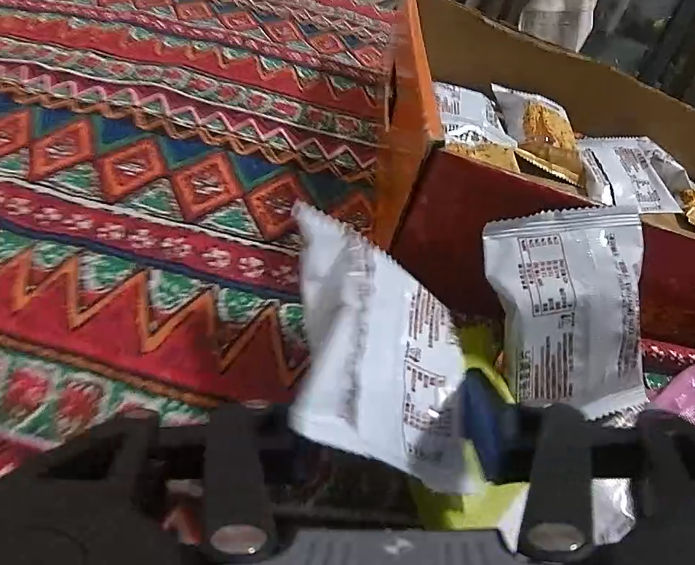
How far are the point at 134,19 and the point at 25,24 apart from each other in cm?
8.1

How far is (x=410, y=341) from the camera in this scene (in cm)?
13.5

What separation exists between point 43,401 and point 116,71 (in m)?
0.211

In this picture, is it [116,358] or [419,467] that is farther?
[116,358]

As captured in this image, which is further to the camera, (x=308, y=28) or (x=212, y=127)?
(x=308, y=28)

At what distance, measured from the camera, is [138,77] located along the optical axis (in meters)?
0.279

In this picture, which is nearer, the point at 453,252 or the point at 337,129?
the point at 453,252

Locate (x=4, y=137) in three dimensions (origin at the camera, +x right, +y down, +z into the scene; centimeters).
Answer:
(-16.5, -6.5, 21.4)

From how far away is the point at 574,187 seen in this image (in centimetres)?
33.2

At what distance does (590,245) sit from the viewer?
0.173 meters

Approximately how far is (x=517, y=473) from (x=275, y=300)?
0.122 meters

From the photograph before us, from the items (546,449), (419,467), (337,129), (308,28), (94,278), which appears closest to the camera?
(546,449)

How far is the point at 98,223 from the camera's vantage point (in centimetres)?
19.9

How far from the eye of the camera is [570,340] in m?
0.171

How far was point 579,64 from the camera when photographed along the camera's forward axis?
35.4 centimetres

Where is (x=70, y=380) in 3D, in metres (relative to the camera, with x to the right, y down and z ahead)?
(-0.086, 0.031, 0.152)

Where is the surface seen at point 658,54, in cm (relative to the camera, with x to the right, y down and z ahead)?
(121.8, -89.6, 175.5)

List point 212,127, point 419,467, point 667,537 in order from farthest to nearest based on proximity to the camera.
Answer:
point 212,127 → point 419,467 → point 667,537

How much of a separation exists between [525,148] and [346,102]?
117mm

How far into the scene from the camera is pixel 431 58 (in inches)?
14.16

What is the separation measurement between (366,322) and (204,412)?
6.5cm

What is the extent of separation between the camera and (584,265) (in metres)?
0.171

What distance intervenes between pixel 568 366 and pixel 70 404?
161 millimetres
